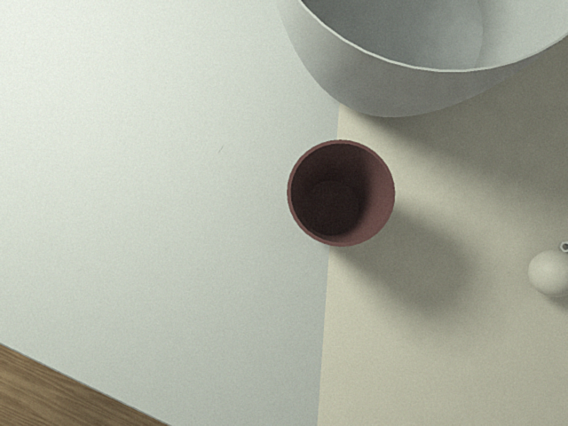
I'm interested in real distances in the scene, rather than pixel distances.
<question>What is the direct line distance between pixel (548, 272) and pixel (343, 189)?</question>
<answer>About 0.196 m</answer>
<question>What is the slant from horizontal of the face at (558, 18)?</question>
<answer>About 84 degrees</answer>
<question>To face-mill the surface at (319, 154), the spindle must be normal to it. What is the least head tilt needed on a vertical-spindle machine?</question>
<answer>About 82 degrees</answer>
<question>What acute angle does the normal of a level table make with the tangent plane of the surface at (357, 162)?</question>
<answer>About 8 degrees</answer>
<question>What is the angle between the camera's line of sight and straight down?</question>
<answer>About 7 degrees</answer>
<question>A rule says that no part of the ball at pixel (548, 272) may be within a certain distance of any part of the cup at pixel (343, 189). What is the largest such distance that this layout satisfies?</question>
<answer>About 0.155 m</answer>
